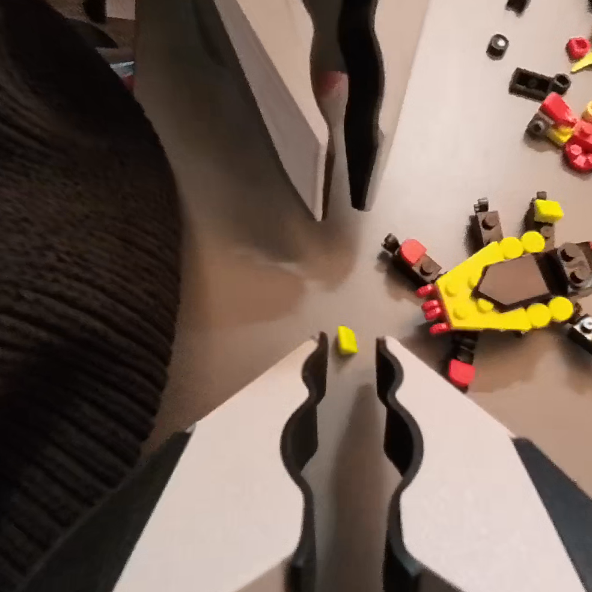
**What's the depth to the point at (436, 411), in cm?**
9.5 centimeters.

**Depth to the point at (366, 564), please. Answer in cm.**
13.6 centimeters.

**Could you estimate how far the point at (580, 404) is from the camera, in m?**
0.154 meters.

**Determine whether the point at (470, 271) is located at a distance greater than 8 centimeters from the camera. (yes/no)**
Yes.

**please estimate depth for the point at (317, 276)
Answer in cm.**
17.6 centimeters.

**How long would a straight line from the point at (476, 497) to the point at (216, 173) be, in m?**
0.152 meters.

